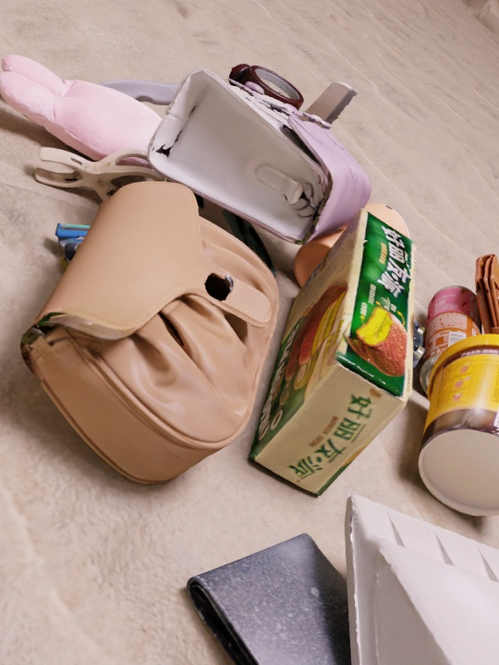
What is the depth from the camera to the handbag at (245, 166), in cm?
70.9
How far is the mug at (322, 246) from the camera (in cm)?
83.8
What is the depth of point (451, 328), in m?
0.813
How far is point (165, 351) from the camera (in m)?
0.509
